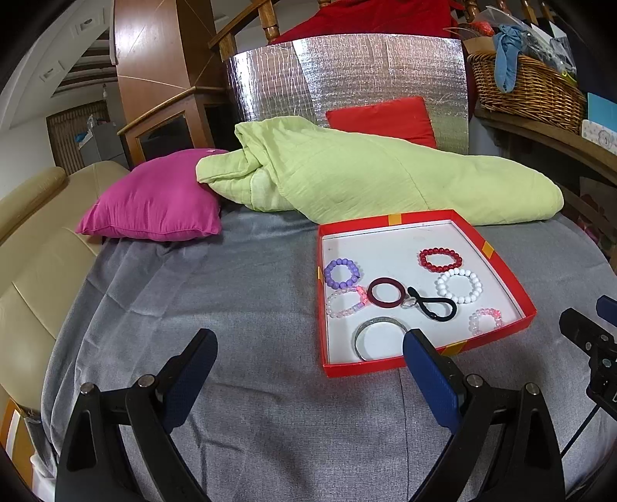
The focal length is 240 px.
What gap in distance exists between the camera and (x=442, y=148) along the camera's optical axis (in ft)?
2.621

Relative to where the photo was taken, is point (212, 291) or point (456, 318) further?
point (212, 291)

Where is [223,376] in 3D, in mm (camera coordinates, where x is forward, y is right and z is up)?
(242, -99, -130)

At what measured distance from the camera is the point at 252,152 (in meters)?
0.443

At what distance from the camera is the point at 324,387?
216 millimetres

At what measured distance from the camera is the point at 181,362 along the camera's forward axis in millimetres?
72

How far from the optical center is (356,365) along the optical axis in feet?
0.682

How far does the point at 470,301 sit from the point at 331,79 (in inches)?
36.53

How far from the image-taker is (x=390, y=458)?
144 millimetres

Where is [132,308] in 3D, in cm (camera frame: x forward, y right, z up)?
(38.3, -36.1, -9.0)

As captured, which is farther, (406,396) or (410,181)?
(410,181)

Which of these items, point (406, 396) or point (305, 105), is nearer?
point (406, 396)

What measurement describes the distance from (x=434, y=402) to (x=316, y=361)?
18.8cm

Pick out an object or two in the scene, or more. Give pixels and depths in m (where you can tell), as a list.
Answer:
- red cushion [382,118]: 0.750 m
- beige sofa [35,251]
- white bead bracelet [459,285]
- green quilt [366,178]: 0.396 m
- red bead bracelet [440,260]
- purple bead bracelet [341,273]

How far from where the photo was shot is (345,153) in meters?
0.396

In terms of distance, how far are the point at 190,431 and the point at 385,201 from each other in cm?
46.2

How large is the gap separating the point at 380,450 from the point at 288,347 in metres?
0.155

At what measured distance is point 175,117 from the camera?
67.0 cm
